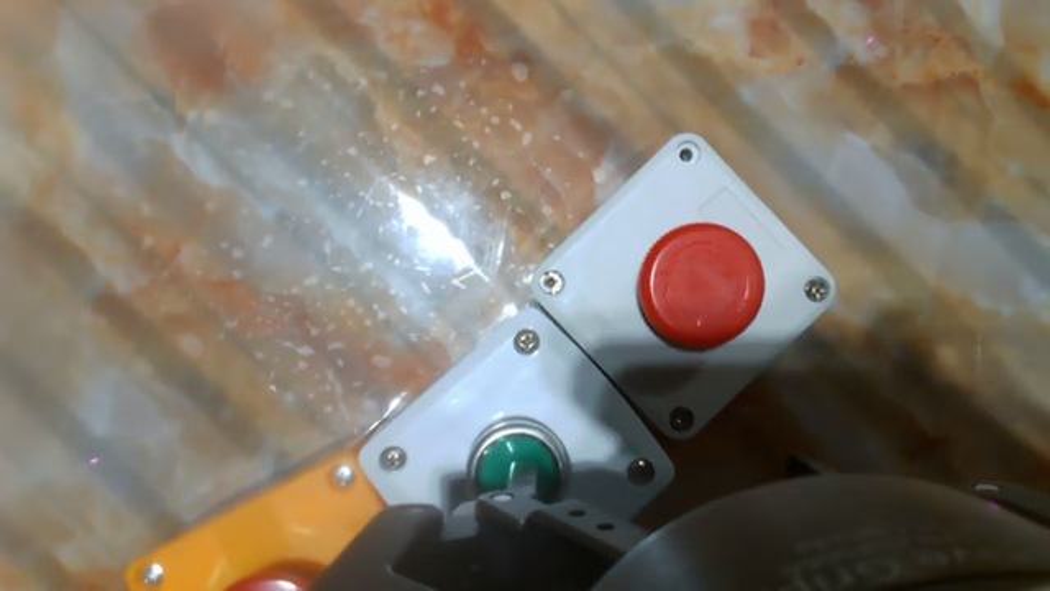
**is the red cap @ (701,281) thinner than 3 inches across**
yep

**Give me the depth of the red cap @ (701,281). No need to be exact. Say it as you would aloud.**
eight inches

